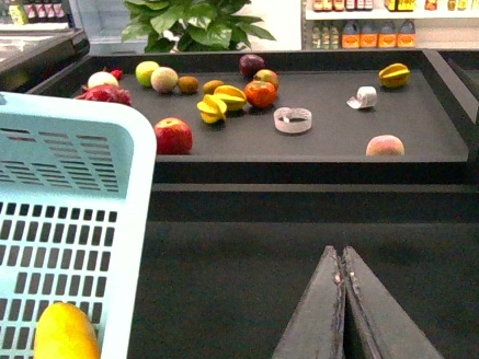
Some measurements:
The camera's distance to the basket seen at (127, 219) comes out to 12.8 inches.
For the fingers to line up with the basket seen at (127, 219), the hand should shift 5.2 inches left.
